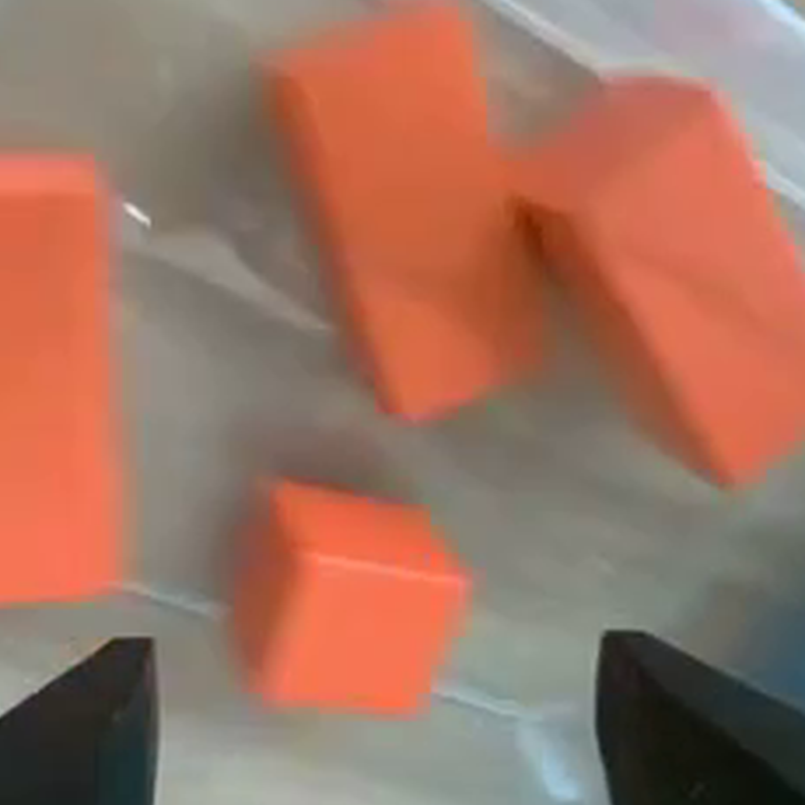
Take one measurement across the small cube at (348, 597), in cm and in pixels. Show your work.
Physical size ≈ 3.7 cm
Edges: (336, 708), (359, 499)
Size in the image = √((359 - 336)² + (708 - 499)²) = 210 px
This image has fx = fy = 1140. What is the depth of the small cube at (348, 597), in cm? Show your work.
Distance from the camera = focal length × physical size / size in the image = 1140 × 3.7 / 210 = 20.1 cm
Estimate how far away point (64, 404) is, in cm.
15.9
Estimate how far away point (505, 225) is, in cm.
17.5
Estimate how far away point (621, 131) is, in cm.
17.3
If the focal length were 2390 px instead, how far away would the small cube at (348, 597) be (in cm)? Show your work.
Distance from the camera = focal length × physical size / size in the image = 2390 × 3.7 / 210 = 42.1 cm
